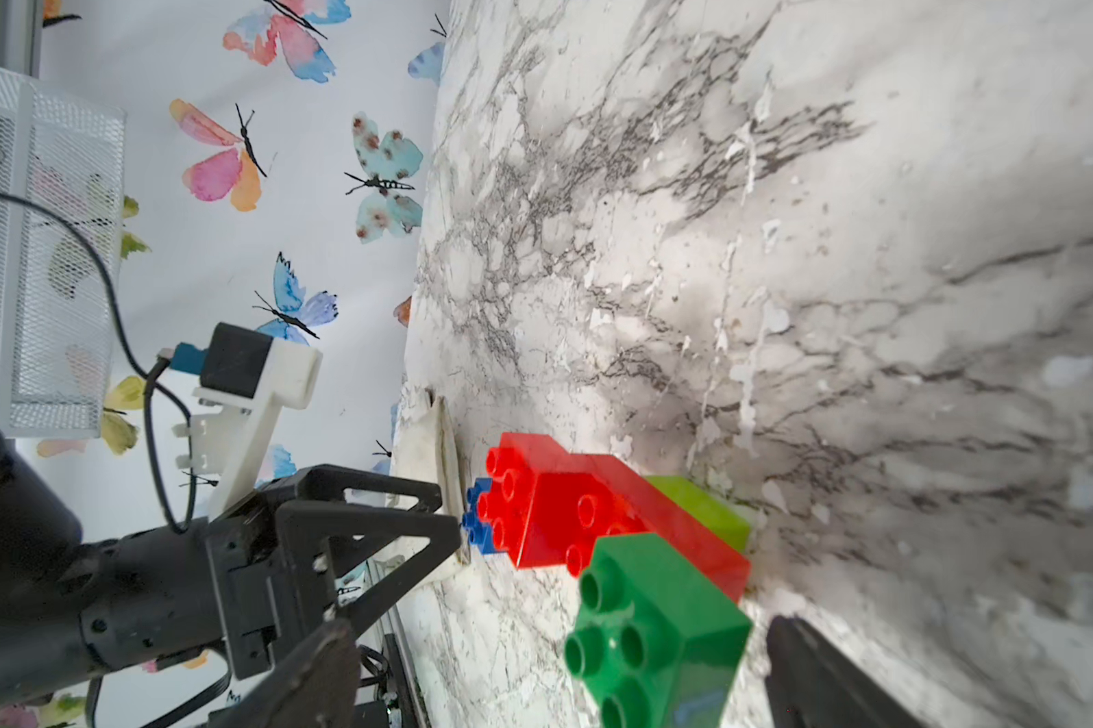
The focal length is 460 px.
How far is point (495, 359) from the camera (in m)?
0.326
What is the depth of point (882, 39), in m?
0.118
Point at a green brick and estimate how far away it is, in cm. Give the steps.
Position in the image: (654, 645)
Endpoints: (573, 631), (731, 683)
Size in pixels = √((731 − 573)² + (683 − 631)²) = 166 px
Physical size ≈ 3.3 cm
Distance = focal length × physical size ÷ size in pixels = 460 × 3.3 ÷ 166 = 9.1 cm
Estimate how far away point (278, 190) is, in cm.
57.6
